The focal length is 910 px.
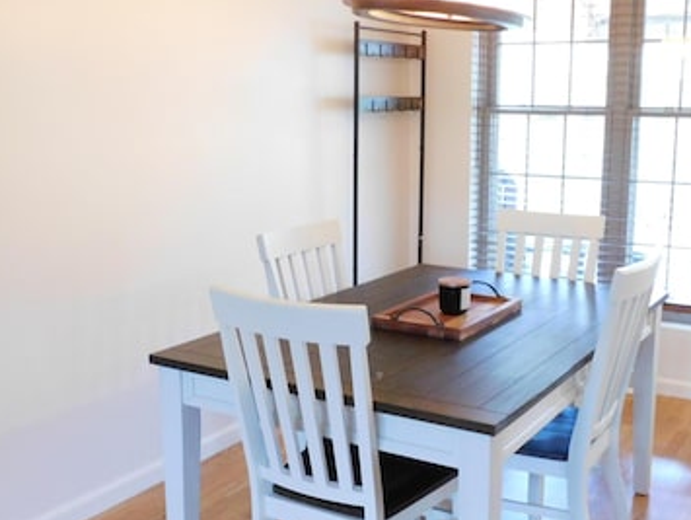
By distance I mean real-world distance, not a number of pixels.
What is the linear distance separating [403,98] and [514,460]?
2.43 m

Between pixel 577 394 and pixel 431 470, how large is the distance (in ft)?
1.47

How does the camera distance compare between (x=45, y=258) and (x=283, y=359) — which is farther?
(x=45, y=258)

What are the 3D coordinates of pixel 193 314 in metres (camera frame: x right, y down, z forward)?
(-0.57, 0.21, 3.47)

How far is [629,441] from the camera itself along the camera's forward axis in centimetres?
367

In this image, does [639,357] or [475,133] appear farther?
[475,133]

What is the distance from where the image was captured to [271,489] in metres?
2.26

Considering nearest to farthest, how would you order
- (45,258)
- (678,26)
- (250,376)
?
(250,376) < (45,258) < (678,26)

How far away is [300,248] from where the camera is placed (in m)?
3.12

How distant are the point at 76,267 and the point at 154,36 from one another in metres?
0.84

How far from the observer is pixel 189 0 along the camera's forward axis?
331 cm

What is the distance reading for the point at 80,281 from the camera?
2.99 m

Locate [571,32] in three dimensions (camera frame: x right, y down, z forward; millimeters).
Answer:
(1096, -1104, 4355)

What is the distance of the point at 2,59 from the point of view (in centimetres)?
269

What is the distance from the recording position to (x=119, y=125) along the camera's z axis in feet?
10.1

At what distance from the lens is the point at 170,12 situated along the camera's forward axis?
10.6 feet

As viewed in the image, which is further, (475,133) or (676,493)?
(475,133)

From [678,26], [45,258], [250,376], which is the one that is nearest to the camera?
[250,376]

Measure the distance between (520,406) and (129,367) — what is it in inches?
66.6

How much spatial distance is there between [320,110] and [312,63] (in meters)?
0.21

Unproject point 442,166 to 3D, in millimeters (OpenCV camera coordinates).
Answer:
(509, -486, 4708)

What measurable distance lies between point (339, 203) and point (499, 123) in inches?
39.2

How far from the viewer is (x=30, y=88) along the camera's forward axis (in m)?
2.77
